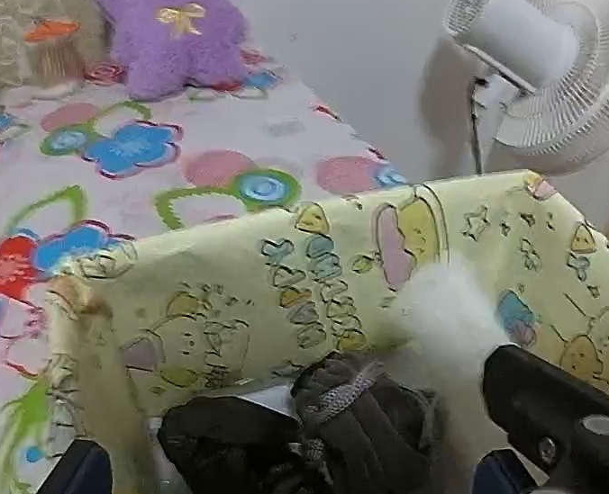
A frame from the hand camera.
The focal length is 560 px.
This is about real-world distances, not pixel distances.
Please determine how far apart point x=329, y=414 and point x=234, y=490 are.

Straight line: 0.047 meters.

depth from camera for point x=80, y=200

Around 0.374 meters.

Looking at this photo, what's the depth of point x=532, y=408?

Estimated at 0.100 meters.

Point x=80, y=200 is how far from point x=532, y=408?

About 0.348 meters apart.

What is the depth value of point x=234, y=490?

I'd estimate 0.163 meters.

Are the camera and point x=329, y=414 more than 0.12 meters apart?

yes

